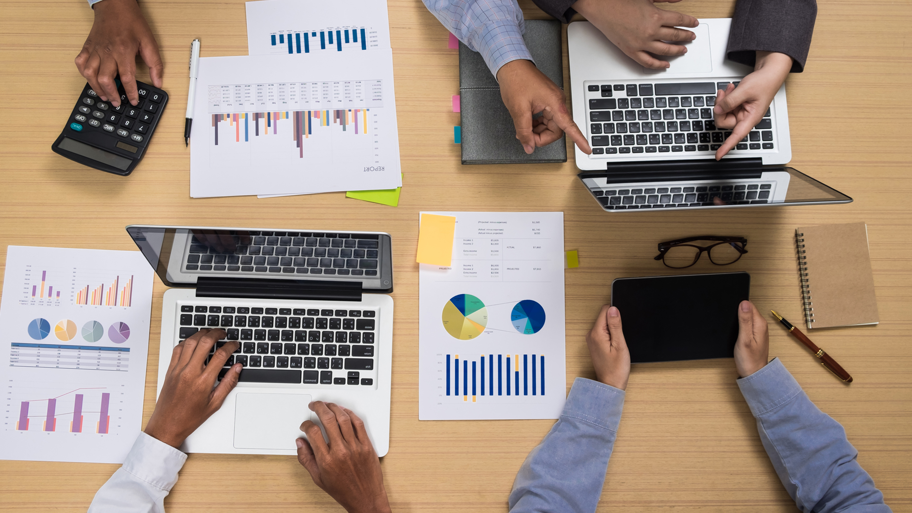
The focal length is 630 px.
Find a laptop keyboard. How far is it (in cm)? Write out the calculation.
Pixel: (292, 341)
Edges: (181, 325), (374, 354)
Span in pixels = √((374 − 181)² + (354 − 325)²) = 195 px
Actual span ≈ 26.7 cm
Distance from the camera = focal length × actual span / span in pixels = 630 × 26.7 / 195 = 86.3 cm
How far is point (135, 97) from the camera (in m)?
0.884
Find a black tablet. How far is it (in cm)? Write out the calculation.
Pixel: (680, 314)
Edges: (622, 319), (737, 310)
Span in pixels = √((737 − 622)² + (319 − 310)²) = 115 px
Actual span ≈ 16.1 cm
Distance from the camera = focal length × actual span / span in pixels = 630 × 16.1 / 115 = 88.2 cm
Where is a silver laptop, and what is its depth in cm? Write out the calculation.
Pixel: (677, 130)
Edges: (570, 79), (846, 202)
Span in pixels = √((846 − 570)² + (202 − 79)²) = 302 px
Actual span ≈ 41.8 cm
Distance from the camera = focal length × actual span / span in pixels = 630 × 41.8 / 302 = 87.2 cm
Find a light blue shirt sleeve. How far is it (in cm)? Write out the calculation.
Pixel: (807, 446)
Edges: (752, 375), (858, 512)
Span in pixels = √((858 − 752)² + (512 − 375)²) = 173 px
Actual span ≈ 23.6 cm
Distance from the camera = focal length × actual span / span in pixels = 630 × 23.6 / 173 = 85.9 cm
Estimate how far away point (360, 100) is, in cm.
90.2
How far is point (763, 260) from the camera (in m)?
0.908
